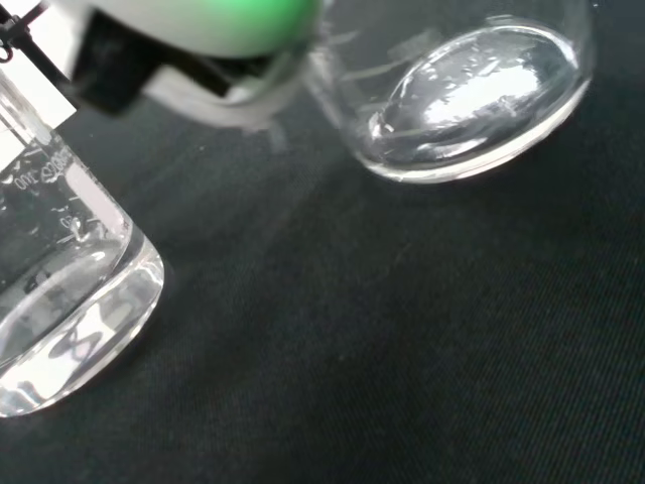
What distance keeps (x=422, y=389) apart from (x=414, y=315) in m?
0.02

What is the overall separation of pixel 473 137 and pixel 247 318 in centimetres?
6.9

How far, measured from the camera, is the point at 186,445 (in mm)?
119

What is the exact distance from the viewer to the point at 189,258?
0.593 feet

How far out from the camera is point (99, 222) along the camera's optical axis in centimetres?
15.9

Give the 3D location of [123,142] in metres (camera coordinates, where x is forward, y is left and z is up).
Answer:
(0.327, 0.107, 0.053)

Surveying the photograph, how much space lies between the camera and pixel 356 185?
167mm

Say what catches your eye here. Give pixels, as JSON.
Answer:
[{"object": "beaker", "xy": [60, 303]}]

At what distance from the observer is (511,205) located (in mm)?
127

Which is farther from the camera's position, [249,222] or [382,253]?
[249,222]

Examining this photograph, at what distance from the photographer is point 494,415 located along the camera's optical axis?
9.1 cm

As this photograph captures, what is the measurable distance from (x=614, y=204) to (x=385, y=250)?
46 mm

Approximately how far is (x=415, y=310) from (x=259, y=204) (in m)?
0.08

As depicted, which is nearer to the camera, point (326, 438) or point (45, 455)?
point (326, 438)

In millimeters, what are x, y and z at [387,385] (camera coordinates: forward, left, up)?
(106, -11, -24)

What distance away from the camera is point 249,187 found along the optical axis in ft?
0.66

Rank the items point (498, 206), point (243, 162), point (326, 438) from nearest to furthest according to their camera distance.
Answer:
point (326, 438) → point (498, 206) → point (243, 162)

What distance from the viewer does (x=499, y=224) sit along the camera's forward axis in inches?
4.90
